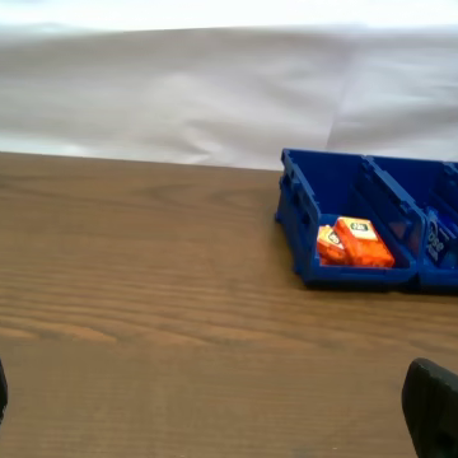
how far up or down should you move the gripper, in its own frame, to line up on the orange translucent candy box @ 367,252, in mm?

The TCP, moving up or down in the gripper's own frame to center on the orange translucent candy box @ 367,252, needs to go 113 mm down.

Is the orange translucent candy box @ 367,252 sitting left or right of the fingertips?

Relative to the end effector, the orange translucent candy box @ 367,252 falls on the right.

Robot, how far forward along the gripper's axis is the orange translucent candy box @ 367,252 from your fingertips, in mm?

In the gripper's forward direction, the gap from the tips to the orange translucent candy box @ 367,252 measures 268 mm.

